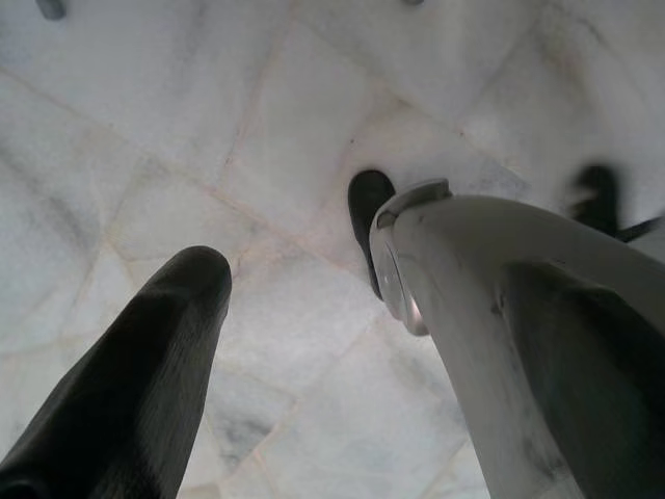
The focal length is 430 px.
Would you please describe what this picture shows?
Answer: Looking down past dark gripper fingers, the camera sees a pale stone-patterned floor, a rounded grey and silver object at the right, and some dark shapes that look like shoes.
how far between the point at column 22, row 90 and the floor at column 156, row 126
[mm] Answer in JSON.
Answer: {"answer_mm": 181}
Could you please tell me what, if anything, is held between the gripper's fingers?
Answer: Nothing
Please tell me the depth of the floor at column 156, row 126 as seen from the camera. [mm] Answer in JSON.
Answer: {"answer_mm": 570}
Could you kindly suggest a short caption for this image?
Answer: Gripper view above a pale floor
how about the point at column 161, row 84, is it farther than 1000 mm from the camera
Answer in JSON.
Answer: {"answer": false}
